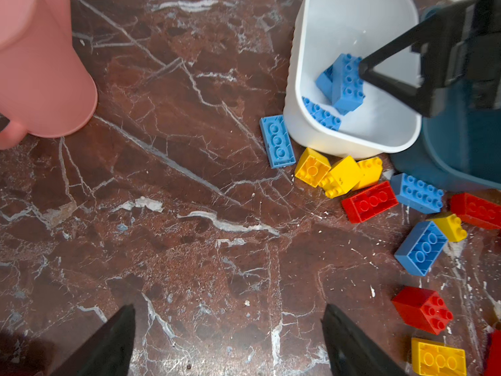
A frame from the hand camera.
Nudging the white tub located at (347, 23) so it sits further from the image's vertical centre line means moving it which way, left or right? right
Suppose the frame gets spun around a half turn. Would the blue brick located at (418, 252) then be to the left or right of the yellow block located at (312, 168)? left
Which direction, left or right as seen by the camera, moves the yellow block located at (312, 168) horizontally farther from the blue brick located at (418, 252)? left
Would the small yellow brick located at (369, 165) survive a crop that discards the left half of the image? yes
